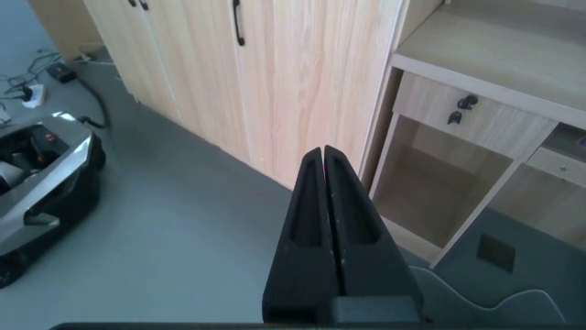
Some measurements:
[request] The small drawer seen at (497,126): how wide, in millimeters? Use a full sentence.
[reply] The physical width of the small drawer seen at (497,126) comes out to 94 mm.
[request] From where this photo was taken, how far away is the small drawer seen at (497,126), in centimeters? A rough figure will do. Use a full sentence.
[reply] The small drawer seen at (497,126) appears at a camera distance of 61 cm.
